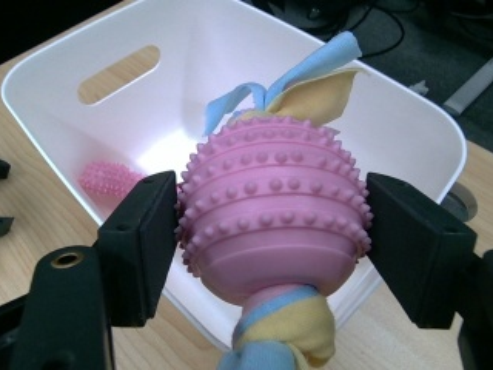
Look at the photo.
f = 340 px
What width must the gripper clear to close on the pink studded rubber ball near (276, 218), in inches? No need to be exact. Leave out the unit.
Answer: 2
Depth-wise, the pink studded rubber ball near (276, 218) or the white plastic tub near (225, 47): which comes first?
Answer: pink studded rubber ball
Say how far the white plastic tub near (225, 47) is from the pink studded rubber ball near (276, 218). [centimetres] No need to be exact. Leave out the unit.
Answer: 27
